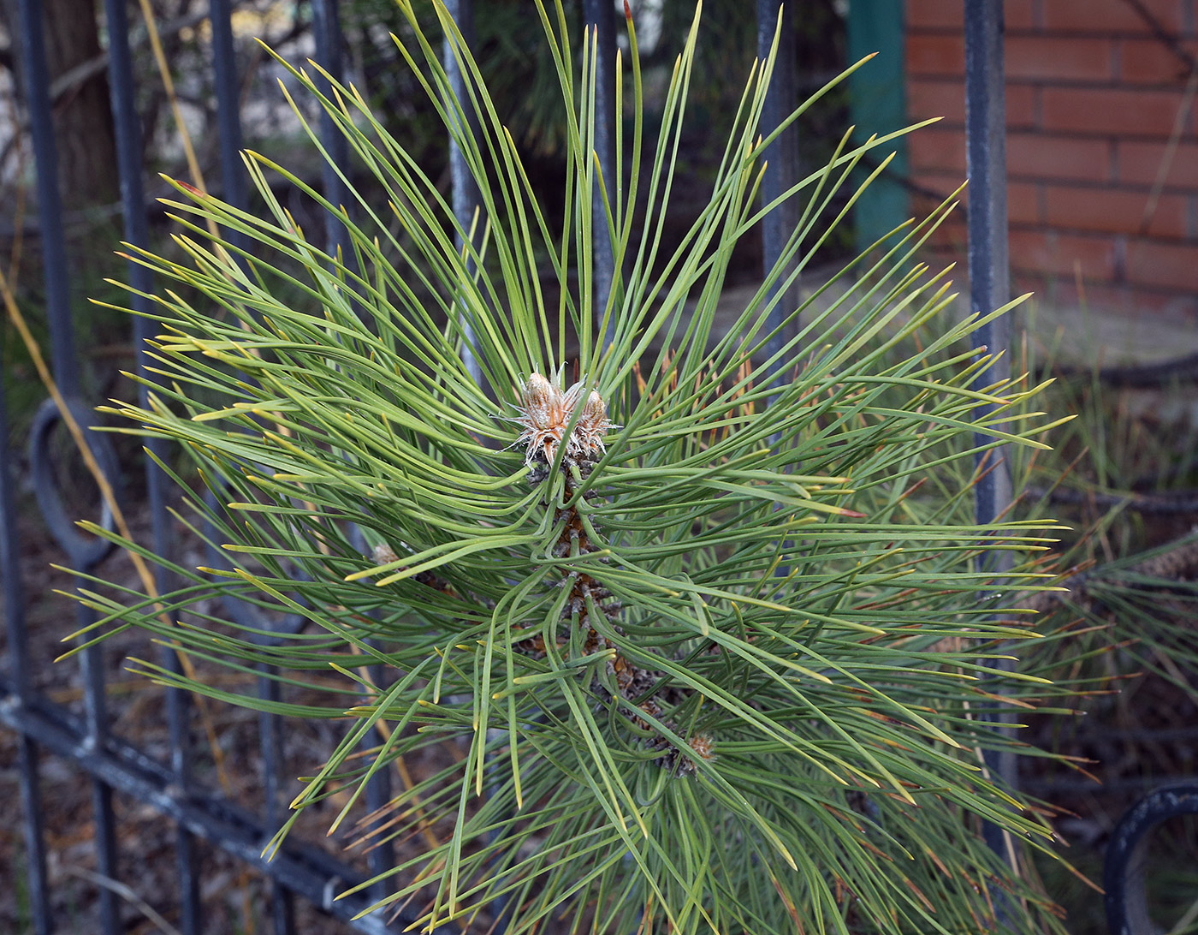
The longest measurement of the brick near (1116, 211) is around 0.8 ft.
Seen from the camera, the brick near (1116, 211) lies at a depth of 8.8 ft.
